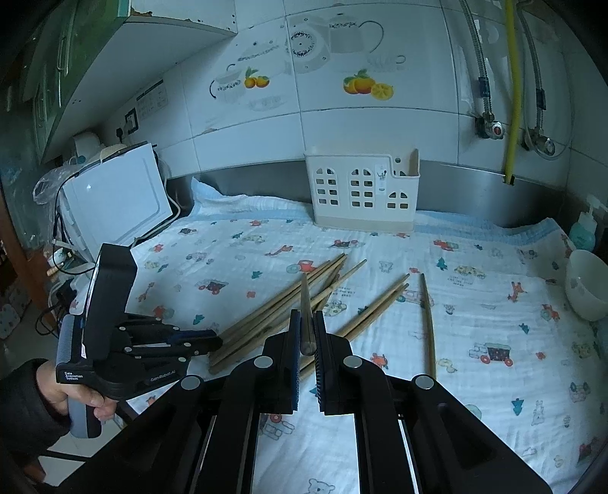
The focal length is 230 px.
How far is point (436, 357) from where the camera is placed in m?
0.191

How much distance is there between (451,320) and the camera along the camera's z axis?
8.77 inches

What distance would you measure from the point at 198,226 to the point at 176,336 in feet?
1.273

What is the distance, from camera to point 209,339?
228 mm

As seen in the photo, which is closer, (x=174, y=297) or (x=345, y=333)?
(x=345, y=333)

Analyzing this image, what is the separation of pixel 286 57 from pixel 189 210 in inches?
21.06

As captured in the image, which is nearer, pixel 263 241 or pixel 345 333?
pixel 345 333

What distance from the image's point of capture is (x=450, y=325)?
21.7 centimetres

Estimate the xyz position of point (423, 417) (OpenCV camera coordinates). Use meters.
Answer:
(0.035, 0.046, 0.050)

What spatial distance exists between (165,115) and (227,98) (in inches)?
9.90

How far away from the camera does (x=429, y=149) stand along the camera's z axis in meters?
0.383

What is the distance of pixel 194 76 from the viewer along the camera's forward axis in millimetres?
432

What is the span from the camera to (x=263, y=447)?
0.144 meters

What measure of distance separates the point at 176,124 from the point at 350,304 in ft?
2.218

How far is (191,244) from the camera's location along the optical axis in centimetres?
46.1

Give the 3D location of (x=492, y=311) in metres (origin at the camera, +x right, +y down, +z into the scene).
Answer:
(0.235, 0.065, 0.214)

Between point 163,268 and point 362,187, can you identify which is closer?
point 362,187

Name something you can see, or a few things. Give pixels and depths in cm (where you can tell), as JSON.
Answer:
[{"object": "white cloth", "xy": [475, 315], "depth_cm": 21.7}, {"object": "teal soap bottle", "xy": [583, 232]}, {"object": "white bowl", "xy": [585, 289]}, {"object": "yellow pipe", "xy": [516, 87]}, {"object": "dark chopstick", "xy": [305, 304]}, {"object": "white appliance", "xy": [118, 201], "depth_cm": 45.6}]
